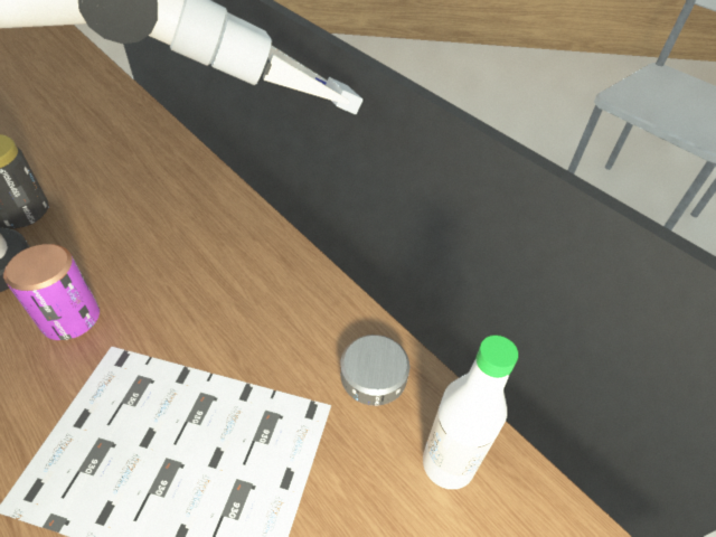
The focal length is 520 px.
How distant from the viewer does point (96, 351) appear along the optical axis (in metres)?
0.663

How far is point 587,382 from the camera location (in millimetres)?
725

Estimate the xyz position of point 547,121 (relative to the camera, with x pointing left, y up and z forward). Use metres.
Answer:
(-0.892, 0.692, 2.428)

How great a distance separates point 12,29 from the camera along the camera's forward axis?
4.077 ft

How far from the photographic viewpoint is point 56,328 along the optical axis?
0.647m

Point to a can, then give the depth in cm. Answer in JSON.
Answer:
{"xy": [374, 369], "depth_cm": 62.3}

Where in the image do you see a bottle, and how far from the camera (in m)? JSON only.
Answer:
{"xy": [470, 416], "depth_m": 0.457}

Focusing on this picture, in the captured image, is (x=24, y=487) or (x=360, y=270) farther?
(x=360, y=270)

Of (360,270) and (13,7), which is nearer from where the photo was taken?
(13,7)

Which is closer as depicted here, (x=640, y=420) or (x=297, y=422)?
(x=297, y=422)

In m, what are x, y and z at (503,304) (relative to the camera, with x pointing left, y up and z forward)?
(-0.222, -0.055, 0.786)

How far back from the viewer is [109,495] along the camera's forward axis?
548 mm

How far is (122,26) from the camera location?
1.934 ft

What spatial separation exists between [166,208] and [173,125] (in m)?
0.243

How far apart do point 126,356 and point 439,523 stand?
428 mm

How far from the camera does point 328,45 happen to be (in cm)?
81.5

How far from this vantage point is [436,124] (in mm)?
714

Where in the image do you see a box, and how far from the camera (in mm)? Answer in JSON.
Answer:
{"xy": [346, 94], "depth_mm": 700}

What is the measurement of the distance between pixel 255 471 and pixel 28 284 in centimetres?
33.6

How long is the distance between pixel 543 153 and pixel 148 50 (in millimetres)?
1616
